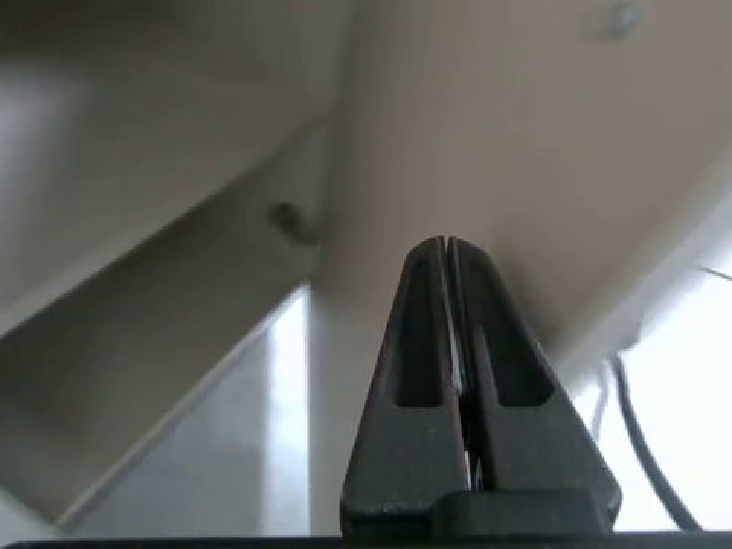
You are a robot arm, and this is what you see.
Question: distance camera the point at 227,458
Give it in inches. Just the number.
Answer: 26.1

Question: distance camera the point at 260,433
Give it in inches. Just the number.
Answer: 27.2

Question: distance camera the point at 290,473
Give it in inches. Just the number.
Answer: 26.5

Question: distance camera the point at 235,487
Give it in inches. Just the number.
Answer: 25.3

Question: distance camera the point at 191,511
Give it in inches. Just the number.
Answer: 24.3

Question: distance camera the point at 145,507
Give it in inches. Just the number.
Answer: 24.0

